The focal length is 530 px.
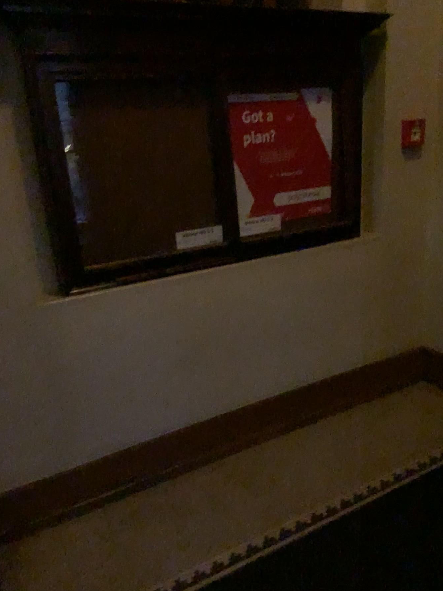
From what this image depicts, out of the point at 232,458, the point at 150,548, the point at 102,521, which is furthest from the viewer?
the point at 232,458

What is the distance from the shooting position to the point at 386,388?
3176 mm

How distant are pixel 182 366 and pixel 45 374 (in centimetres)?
62

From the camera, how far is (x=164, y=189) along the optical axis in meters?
2.36

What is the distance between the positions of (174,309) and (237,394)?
596 millimetres

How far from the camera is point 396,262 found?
9.99ft

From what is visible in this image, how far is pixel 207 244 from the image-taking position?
2.45 meters

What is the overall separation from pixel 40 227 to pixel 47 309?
1.11 feet

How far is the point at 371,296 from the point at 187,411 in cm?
124

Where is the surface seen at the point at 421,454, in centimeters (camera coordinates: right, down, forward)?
(98, 77, 257)

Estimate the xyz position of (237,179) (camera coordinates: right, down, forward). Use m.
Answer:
(0.07, -0.55, 2.50)

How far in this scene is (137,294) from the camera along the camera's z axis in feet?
7.48

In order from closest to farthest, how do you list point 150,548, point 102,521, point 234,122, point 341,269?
point 150,548, point 102,521, point 234,122, point 341,269

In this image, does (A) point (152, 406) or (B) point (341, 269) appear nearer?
(A) point (152, 406)

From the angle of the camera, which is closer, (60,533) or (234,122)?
(60,533)

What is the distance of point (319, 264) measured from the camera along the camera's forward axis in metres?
2.75

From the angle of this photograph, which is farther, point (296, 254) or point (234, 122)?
point (296, 254)

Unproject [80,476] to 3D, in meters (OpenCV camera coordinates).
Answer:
(-0.62, 0.79, 2.32)

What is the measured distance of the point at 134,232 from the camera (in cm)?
234

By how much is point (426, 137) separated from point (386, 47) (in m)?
0.55

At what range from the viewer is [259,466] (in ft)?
8.45

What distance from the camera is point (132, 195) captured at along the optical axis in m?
2.29

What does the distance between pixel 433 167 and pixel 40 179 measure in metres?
2.13
